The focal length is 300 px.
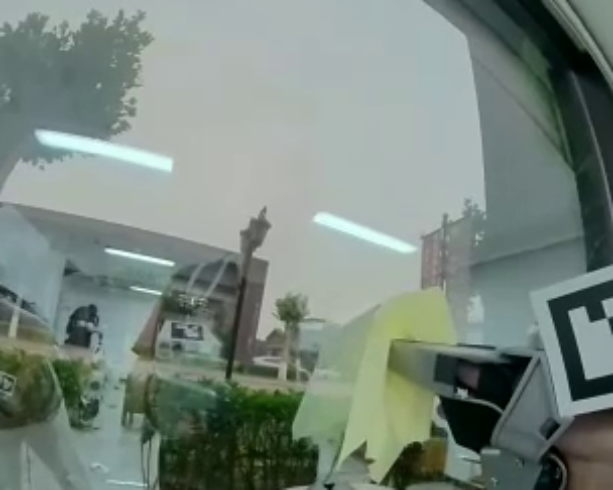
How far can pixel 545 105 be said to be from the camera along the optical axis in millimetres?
1091

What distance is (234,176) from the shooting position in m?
0.771

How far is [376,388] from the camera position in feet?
0.673

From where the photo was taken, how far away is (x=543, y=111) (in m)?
1.065

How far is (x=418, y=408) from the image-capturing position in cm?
20.5

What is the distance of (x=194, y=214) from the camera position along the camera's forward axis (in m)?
0.695

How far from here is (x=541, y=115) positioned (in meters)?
1.050
